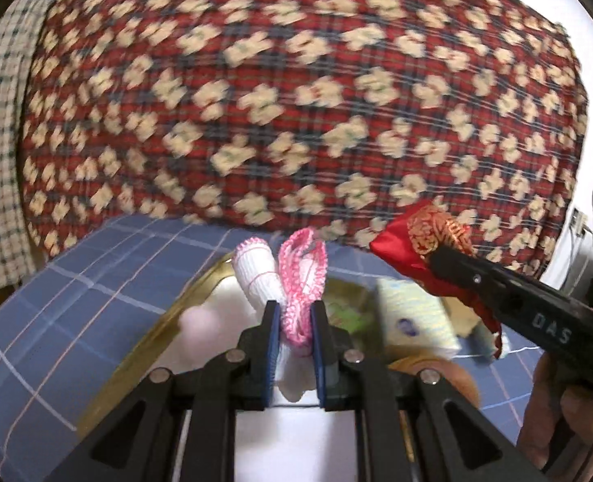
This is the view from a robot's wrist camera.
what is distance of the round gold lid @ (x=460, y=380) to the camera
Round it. Around 17 cm.
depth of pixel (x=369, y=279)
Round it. Around 42 cm.
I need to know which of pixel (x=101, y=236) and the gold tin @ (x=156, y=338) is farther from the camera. Pixel (x=101, y=236).
